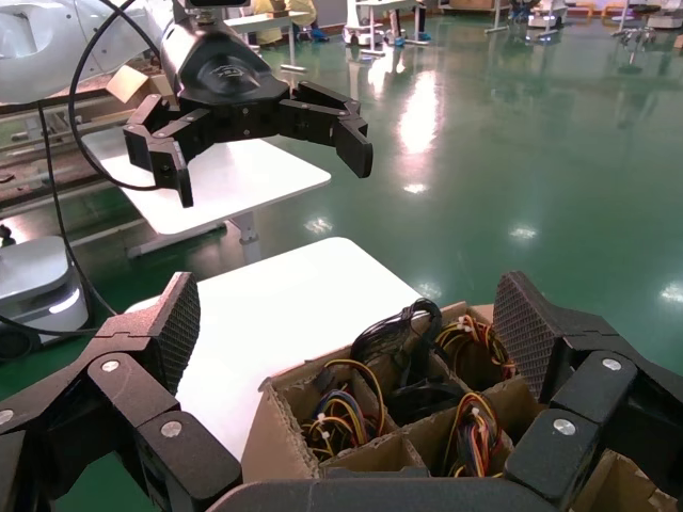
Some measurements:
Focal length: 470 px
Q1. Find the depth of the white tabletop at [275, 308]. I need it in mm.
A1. 986

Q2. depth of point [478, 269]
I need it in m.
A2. 2.183

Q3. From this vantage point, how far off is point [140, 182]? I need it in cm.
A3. 155.6

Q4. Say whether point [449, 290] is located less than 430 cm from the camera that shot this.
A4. yes

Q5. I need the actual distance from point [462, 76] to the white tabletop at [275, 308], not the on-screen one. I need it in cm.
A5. 467.4

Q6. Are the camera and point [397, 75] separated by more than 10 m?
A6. no

